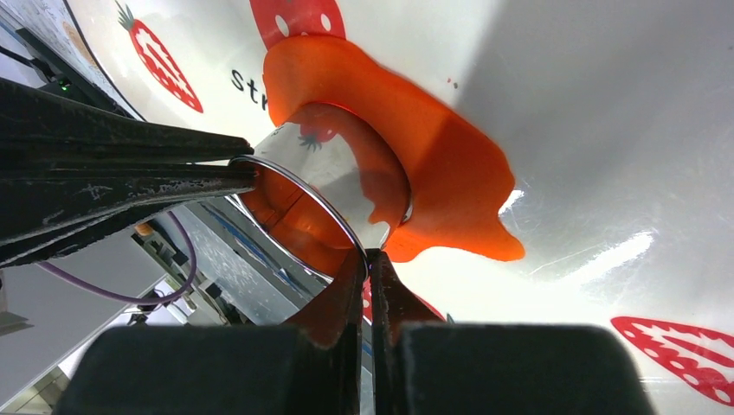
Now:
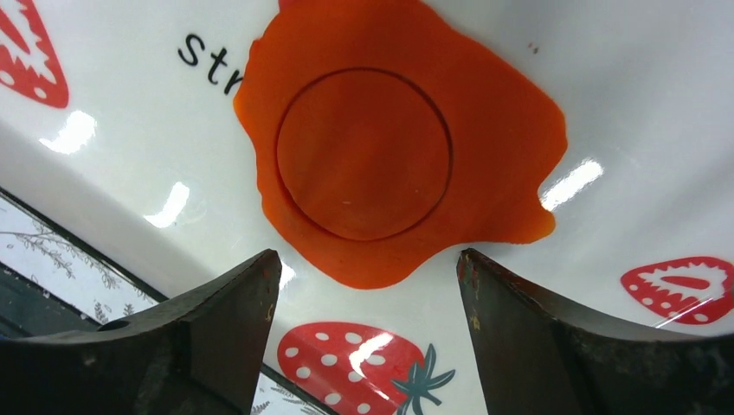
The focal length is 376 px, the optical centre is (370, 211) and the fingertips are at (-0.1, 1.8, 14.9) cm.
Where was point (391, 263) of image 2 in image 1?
[397, 246]
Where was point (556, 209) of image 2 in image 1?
[522, 237]
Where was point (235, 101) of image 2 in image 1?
[269, 115]
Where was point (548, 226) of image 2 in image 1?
[518, 251]
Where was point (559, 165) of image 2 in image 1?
[512, 197]
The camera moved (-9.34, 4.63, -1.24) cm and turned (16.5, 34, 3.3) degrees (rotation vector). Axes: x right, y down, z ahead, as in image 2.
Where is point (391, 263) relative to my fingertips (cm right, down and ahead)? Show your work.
Match in image 1: (397, 246)
Lens distortion: small
Corrected for the turn = (397, 246) rotated by (-16.5, -34, -3.3) degrees = (151, 386)
Disparity in x = 151 - 391 = -240 px
Pixels from centre = 151 - 370 = -219 px
Depth = (focal length × move right - pixels from centre × move ahead) / disparity = (376 × (-9.34) - (-219) × (-1.24)) / (-240) = (-3511.84 - 271.56) / (-240) = -3783.4 / (-240) = 15.8 cm
Right of the camera = (x - centre x) × depth / focal length = (391 - 370) × 15.8 / 376 = 0.9 cm
Down from the camera = (y - centre y) × depth / focal length = (263 - 211) × 15.8 / 376 = 2.2 cm
From the fingertips = (right, down, depth) - fingertips = (0.9, 2.2, 15.8) - (-0.1, 1.8, 14.9) = (1.0, 0.4, 0.9) cm
If I closed now, would that point be between the fingertips? yes
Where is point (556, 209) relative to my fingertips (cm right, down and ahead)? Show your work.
Match in image 1: (522, 237)
Lens distortion: small
Corrected for the turn = (522, 237) rotated by (-16.5, -34, -3.3) degrees = (295, 347)
Disparity in x = 295 - 556 = -261 px
Pixels from centre = 295 - 370 = -75 px
Depth = (focal length × move right - pixels from centre × move ahead) / disparity = (376 × (-9.34) - (-75) × (-1.24)) / (-261) = (-3511.84 - 93) / (-261) = -3604.84 / (-261) = 13.8 cm
Right of the camera = (x - centre x) × depth / focal length = (556 - 370) × 13.8 / 376 = 6.8 cm
Down from the camera = (y - centre y) × depth / focal length = (209 - 211) × 13.8 / 376 = -0.1 cm
From the fingertips = (right, down, depth) - fingertips = (6.8, -0.1, 13.8) - (-0.1, 1.8, 14.9) = (6.9, -1.9, -1.1) cm
If I closed now, would that point be between the fingertips? no
